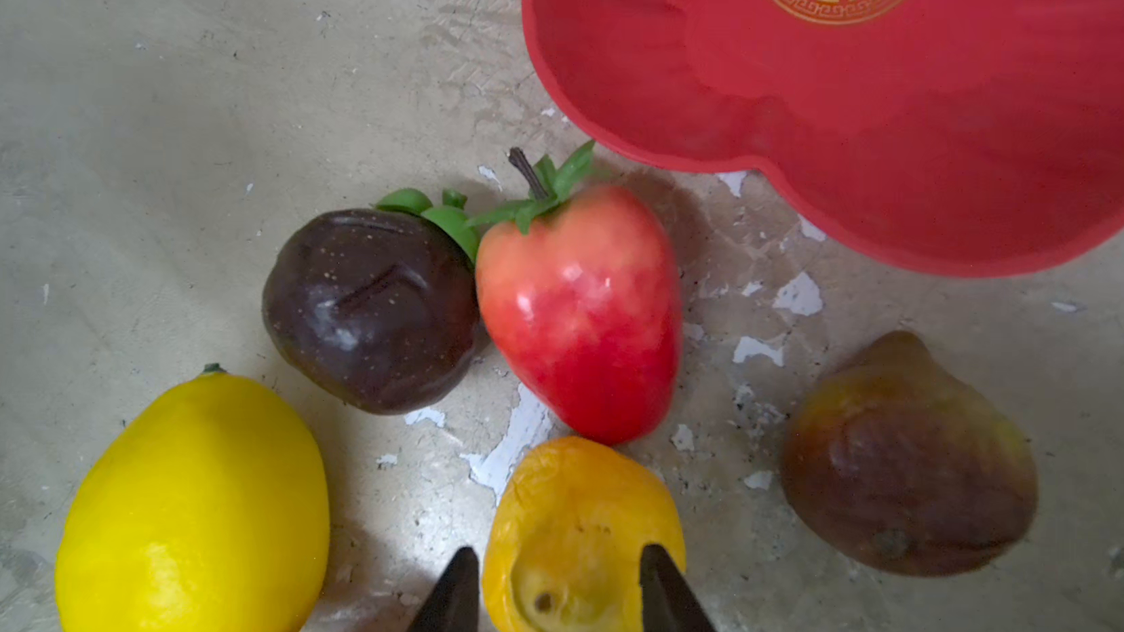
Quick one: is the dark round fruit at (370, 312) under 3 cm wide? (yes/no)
no
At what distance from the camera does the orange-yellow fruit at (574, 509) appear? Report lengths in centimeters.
approximately 11.1 cm
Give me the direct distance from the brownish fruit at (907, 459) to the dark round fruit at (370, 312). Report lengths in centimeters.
approximately 13.2 cm
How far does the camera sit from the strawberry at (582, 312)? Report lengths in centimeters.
approximately 11.8 cm
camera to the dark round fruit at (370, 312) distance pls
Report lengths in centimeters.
approximately 11.6 cm
